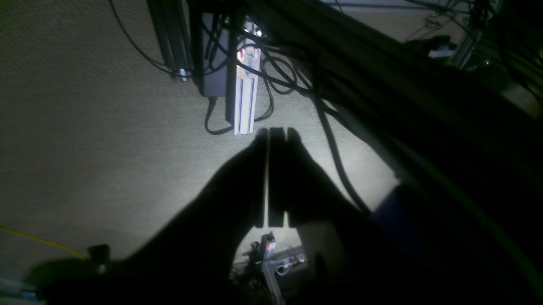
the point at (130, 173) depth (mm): 759
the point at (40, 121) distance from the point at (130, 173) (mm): 260
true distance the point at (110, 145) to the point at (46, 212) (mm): 357
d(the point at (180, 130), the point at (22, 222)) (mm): 625
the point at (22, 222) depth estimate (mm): 749
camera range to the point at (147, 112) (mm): 652
